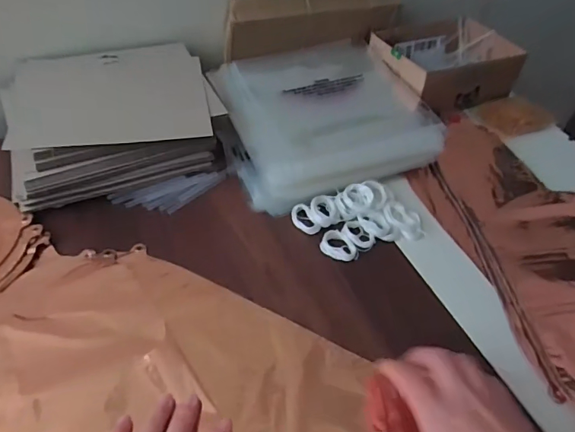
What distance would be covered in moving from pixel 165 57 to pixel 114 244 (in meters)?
0.25

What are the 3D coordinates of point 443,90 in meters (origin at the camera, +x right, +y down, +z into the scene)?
(0.201, -0.161, 0.582)

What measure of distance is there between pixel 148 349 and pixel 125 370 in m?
0.02

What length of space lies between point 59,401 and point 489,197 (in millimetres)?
470

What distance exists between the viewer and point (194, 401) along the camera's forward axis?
13.28 inches

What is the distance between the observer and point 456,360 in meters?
0.33

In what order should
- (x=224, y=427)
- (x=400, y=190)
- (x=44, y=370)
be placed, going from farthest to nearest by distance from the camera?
(x=400, y=190) → (x=44, y=370) → (x=224, y=427)

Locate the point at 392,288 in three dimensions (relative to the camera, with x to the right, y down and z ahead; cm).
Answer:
(9.9, 6.9, 42.8)

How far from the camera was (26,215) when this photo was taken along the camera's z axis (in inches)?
17.38

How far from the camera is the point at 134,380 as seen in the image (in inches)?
13.78

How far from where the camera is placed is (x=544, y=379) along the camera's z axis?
0.38 metres

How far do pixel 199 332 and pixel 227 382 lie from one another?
4.9 centimetres

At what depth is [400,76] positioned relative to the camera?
1.953 ft

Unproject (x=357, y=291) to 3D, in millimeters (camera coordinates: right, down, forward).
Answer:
(65, 71, 422)

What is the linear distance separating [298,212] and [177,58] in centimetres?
24.9

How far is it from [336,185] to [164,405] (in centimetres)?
27.8

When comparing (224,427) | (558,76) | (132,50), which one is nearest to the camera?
(224,427)

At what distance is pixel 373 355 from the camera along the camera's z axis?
0.37 m

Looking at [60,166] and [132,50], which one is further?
[132,50]

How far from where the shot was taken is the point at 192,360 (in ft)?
1.20

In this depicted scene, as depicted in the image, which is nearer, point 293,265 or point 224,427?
point 224,427

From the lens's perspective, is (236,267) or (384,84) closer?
(236,267)

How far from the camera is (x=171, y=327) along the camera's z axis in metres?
0.38
